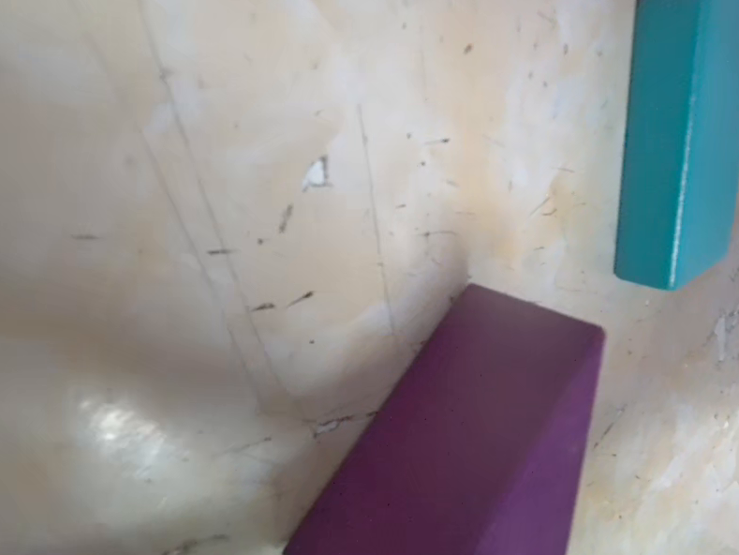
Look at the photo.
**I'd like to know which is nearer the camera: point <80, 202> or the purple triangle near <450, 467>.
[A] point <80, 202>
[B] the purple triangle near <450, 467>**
[A] point <80, 202>

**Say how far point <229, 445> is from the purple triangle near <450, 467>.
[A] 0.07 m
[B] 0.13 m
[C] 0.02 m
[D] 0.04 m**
[D] 0.04 m

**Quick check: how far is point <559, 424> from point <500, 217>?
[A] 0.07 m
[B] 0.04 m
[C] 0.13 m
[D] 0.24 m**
[B] 0.04 m

